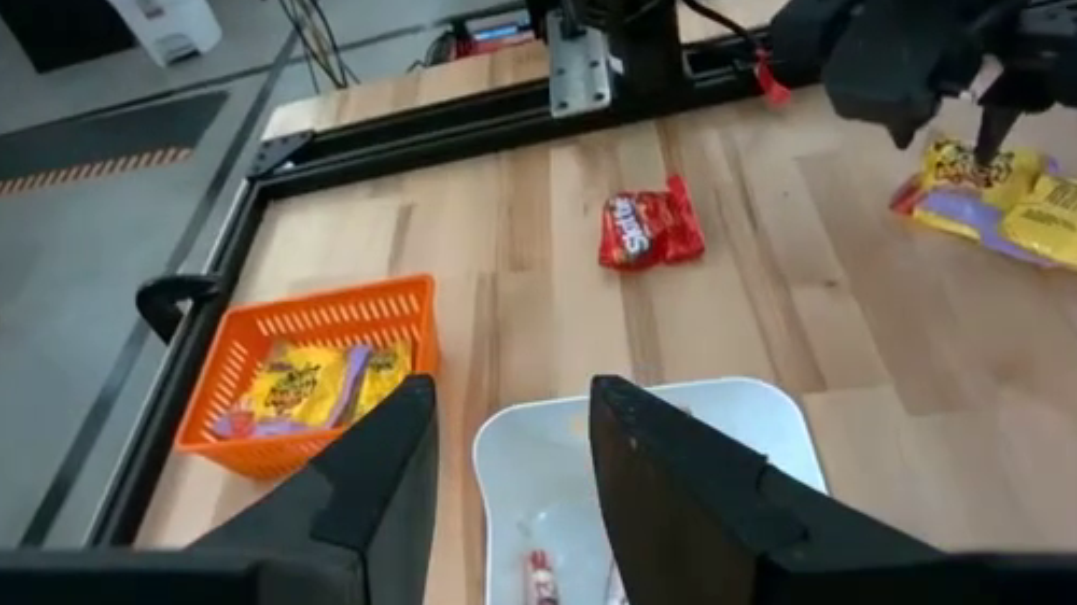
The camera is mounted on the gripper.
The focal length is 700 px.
Q1. How wide is the shiny red candy packet at <649, 233>, so I know how far to open the claw?
a) 66 millimetres
b) 140 millimetres
A1. a) 66 millimetres

Q2. What's the range from the camera to the shiny red candy packet at <649, 233>?
a) 299 millimetres
b) 126 millimetres
c) 194 millimetres
d) 461 millimetres
A2. d) 461 millimetres

Q3. Looking at this photo, what's the depth of the yellow candy packet at <1071, 222>?
a) 1608 millimetres
b) 775 millimetres
c) 373 millimetres
A3. c) 373 millimetres

